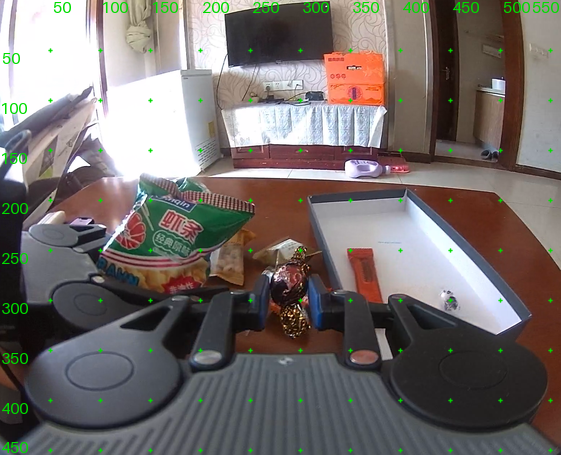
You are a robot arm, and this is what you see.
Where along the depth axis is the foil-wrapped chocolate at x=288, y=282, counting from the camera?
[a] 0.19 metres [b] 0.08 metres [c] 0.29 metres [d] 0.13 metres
d

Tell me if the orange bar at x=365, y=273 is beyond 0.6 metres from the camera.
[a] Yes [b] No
b

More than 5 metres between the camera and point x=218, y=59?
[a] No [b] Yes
a

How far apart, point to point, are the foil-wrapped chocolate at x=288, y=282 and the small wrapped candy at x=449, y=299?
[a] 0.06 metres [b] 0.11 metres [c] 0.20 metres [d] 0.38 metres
c

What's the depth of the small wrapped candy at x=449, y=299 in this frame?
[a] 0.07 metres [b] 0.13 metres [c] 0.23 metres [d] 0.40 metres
c

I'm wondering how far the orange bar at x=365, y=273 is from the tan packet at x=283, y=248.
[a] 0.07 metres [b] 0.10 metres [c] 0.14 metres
b

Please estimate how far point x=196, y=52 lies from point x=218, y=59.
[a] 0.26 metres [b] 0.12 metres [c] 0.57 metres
a

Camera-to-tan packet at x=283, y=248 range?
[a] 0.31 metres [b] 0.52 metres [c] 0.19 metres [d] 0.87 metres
a

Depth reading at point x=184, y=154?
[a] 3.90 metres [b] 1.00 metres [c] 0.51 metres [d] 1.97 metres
d

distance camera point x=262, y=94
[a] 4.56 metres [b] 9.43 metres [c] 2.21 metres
c

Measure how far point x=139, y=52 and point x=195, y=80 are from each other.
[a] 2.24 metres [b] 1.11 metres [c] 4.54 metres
b

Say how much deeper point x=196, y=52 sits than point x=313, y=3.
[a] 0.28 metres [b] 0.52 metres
b

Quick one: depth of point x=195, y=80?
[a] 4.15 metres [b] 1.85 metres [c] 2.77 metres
b

